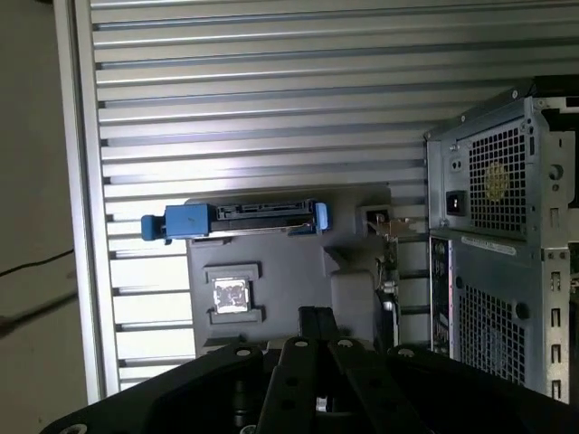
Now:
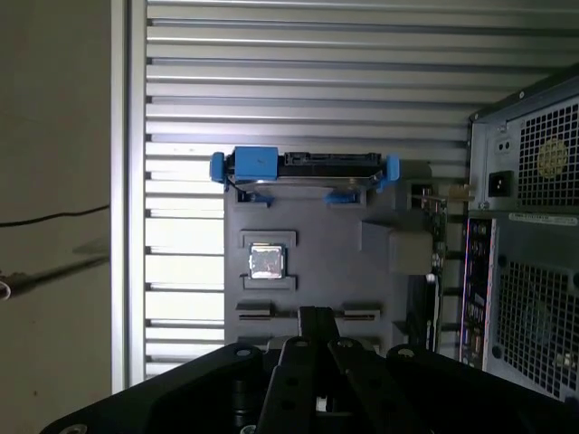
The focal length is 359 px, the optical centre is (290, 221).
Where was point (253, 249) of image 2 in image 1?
[217, 284]
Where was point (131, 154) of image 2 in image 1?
[91, 198]
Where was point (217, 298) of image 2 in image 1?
[187, 334]
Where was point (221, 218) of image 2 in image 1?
[184, 254]
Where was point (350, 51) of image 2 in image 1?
[299, 78]
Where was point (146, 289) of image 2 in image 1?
[116, 330]
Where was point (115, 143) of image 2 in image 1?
[73, 189]
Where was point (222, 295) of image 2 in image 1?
[191, 330]
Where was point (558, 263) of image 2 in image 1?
[503, 291]
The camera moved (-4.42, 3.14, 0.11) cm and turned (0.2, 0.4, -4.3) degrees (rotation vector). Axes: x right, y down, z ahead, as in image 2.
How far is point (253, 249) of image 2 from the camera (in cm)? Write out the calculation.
Same point in image 1: (217, 284)
Lens distortion: small
Corrected for the turn = (217, 284) rotated by (-0.2, -0.4, 4.3) degrees = (210, 280)
Shift in x = 210 - 253 = -43 px
Pixels from centre = 210 - 290 = -80 px
Depth = (focal length · move right - pixels from centre · move ahead) / shift = (359 · (-4.42) - (-80) · 0.11) / (-43) = (-1586.78 - (-8.8)) / (-43) = -1577.98 / (-43) = 36.7 cm
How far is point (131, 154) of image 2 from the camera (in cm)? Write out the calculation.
Same point in image 1: (91, 198)
Lens distortion: small
Corrected for the turn = (91, 198) rotated by (-0.2, -0.4, 4.3) degrees = (90, 184)
Shift in x = 90 - 131 = -41 px
Pixels from centre = 90 - 290 = -200 px
Depth = (focal length · move right - pixels from centre · move ahead) / shift = (359 · (-4.42) - (-200) · 0.11) / (-41) = (-1586.78 - (-22)) / (-41) = -1564.78 / (-41) = 38.2 cm
